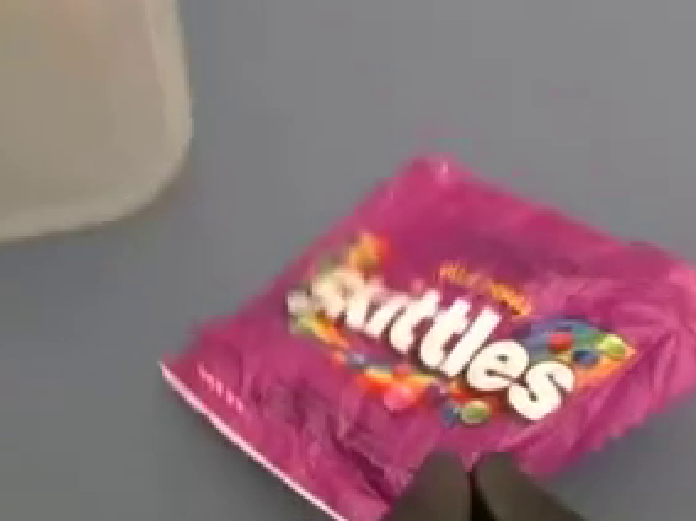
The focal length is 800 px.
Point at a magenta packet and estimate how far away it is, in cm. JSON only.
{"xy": [473, 330], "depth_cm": 13.4}
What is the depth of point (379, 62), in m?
0.19
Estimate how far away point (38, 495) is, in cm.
14.4
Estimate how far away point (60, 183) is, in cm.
15.4
